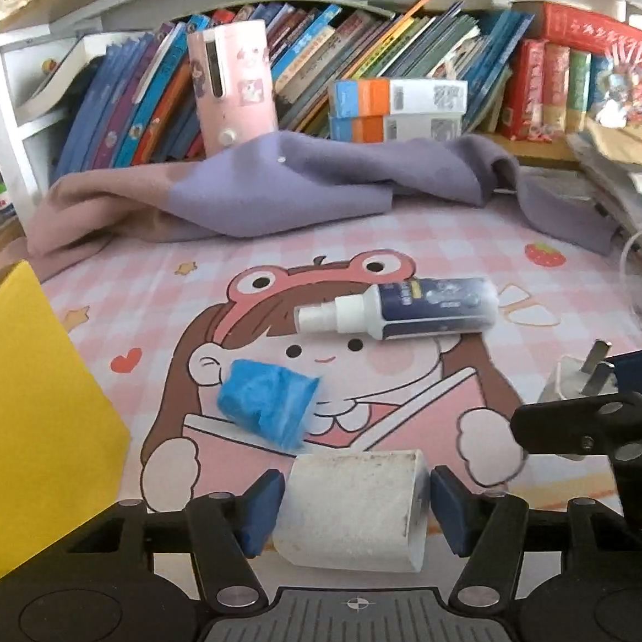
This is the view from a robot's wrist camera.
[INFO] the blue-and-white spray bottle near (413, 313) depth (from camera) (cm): 22.3
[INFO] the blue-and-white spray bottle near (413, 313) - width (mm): 33
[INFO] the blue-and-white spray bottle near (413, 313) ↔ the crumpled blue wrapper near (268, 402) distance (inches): 3.6
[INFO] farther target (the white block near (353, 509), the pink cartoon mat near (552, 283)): pink cartoon mat
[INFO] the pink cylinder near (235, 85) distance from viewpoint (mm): 313
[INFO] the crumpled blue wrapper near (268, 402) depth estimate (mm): 195
